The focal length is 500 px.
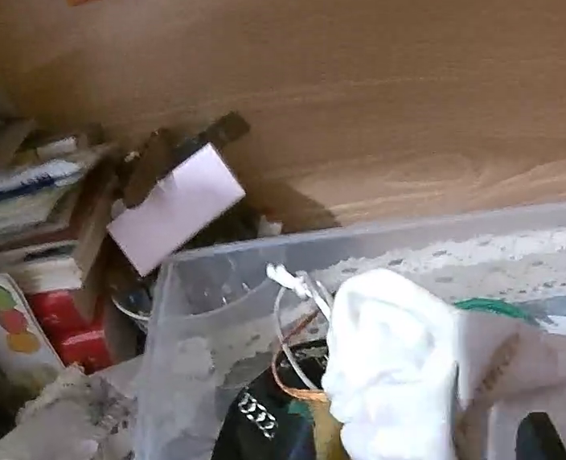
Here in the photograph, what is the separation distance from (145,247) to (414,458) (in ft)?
0.629

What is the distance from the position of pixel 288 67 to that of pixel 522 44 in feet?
0.543

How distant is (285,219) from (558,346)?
246mm

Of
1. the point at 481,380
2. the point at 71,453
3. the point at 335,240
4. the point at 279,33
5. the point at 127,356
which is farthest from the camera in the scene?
the point at 279,33

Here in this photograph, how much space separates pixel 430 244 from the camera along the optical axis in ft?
0.766

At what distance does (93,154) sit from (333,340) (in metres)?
0.171

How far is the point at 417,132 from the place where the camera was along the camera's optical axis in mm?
335

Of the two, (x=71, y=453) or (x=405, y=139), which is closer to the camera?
(x=71, y=453)

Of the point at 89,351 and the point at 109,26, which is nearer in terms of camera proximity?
the point at 89,351

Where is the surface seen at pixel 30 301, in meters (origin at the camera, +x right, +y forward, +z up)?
(-0.129, 0.225, -0.030)

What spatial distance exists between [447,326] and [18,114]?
300 mm

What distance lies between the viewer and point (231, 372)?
249 millimetres

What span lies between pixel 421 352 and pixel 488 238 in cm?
14.7

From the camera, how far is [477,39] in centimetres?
30.5

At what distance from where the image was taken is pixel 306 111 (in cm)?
32.0

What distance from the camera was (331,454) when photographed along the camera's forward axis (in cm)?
12.8

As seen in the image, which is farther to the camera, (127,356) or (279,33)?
(279,33)

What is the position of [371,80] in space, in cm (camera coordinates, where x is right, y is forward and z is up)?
(5.4, 31.4, 10.0)

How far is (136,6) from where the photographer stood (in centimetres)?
27.4

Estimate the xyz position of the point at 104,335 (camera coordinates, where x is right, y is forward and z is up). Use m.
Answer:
(-0.097, 0.249, -0.052)

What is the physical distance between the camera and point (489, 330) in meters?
0.110

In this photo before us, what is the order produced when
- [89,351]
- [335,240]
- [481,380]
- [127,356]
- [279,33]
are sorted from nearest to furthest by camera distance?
[481,380], [335,240], [89,351], [127,356], [279,33]

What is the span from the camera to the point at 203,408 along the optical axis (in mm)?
199
